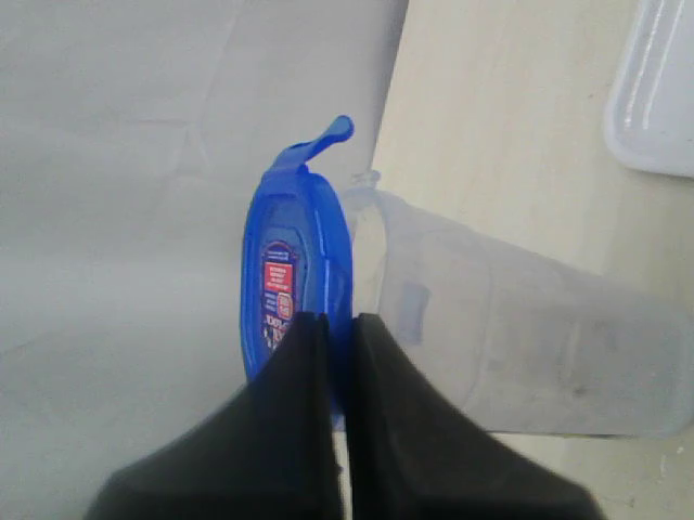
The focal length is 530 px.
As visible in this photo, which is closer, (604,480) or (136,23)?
(604,480)

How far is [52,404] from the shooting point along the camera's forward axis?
1.530 feet

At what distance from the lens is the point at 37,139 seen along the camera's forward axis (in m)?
0.44

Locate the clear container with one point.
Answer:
[522, 336]

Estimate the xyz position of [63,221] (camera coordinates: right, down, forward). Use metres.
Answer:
(-0.237, -0.012, 0.454)

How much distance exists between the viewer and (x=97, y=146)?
457 mm

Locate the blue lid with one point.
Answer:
(292, 271)

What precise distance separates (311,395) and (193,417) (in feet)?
1.58

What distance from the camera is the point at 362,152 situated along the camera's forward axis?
551 mm

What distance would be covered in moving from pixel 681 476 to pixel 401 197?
308 millimetres

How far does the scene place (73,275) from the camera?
46.2 cm

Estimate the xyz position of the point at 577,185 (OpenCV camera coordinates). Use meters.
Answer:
(0.132, -0.028, 0.305)

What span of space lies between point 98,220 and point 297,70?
0.747ft

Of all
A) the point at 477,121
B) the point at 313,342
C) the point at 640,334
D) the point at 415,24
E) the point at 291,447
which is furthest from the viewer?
the point at 415,24

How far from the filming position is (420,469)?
2.34 inches

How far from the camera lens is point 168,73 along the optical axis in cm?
47.1

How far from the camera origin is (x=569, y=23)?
0.33 metres
